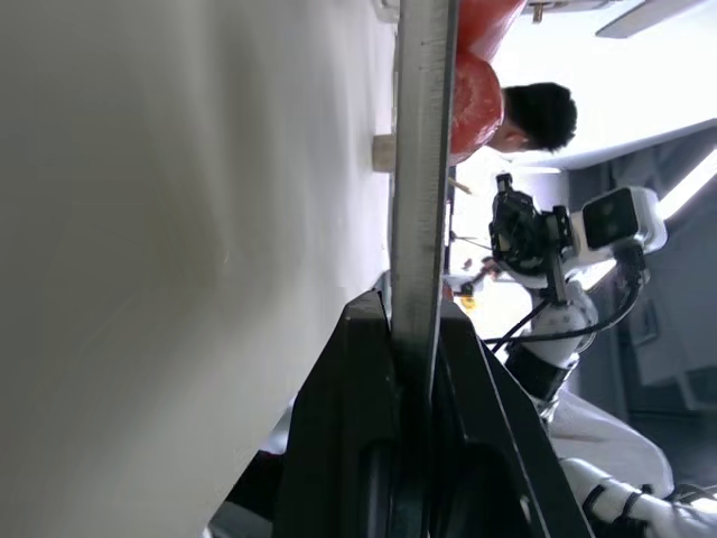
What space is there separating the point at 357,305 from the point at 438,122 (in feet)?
0.12

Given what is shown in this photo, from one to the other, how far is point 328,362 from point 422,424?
1.7 centimetres

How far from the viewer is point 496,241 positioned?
38.6 centimetres

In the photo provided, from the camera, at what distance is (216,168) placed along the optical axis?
0.332 ft

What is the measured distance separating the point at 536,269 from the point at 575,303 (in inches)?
2.31

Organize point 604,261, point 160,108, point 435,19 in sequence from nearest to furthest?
point 435,19
point 160,108
point 604,261

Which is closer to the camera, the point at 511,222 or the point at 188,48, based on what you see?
the point at 188,48

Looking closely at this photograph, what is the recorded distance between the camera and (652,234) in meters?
0.32

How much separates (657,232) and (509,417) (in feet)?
1.10

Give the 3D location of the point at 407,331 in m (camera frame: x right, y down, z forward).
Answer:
(0.007, 0.009, 0.066)

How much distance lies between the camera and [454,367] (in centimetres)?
6.5

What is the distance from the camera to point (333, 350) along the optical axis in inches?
2.82

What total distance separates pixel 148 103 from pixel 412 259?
0.188ft

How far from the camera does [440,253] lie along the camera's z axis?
0.06 meters

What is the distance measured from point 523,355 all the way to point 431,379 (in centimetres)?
39.4

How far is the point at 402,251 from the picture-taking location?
0.06 metres

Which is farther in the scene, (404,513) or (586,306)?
(586,306)

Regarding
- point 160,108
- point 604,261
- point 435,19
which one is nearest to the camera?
point 435,19

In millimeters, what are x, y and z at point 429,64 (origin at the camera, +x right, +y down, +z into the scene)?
(10, -28, 59)

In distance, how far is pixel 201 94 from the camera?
95mm

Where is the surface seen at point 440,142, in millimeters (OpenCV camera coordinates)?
(11, -17, 60)

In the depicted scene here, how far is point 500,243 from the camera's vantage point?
0.37 metres

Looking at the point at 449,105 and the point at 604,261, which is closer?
the point at 449,105
